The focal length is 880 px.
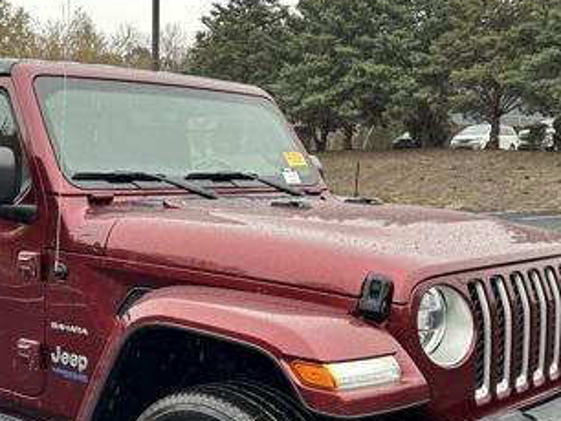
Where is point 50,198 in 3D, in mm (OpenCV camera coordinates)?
(-823, -43, 3104)

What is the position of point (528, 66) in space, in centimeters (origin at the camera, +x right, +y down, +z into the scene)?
(805, -462, 2990)

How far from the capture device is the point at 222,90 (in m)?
4.19

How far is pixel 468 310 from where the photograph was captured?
2551mm

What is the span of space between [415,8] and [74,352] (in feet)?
109

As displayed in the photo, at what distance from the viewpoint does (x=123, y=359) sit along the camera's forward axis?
272cm

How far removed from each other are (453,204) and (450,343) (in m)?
26.1

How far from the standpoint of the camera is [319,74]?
112 feet

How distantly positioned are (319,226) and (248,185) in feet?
3.25

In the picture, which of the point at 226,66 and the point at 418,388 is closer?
the point at 418,388

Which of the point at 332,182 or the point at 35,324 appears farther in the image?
the point at 332,182

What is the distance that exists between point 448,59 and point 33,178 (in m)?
31.2

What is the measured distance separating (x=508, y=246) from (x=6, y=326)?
184 cm

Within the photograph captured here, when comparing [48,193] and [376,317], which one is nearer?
[376,317]

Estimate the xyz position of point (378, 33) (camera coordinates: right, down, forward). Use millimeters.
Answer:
(3627, -6572, 34108)

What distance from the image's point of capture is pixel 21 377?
3205 millimetres

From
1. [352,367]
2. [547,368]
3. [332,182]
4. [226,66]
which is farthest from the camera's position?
[226,66]

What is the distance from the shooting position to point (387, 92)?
3349 centimetres

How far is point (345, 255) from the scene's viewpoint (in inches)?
99.3

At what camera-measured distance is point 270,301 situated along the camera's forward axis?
254 centimetres

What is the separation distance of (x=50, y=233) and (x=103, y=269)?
0.30m

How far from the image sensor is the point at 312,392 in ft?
7.39

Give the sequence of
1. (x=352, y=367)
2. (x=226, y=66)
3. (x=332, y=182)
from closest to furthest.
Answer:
(x=352, y=367)
(x=332, y=182)
(x=226, y=66)
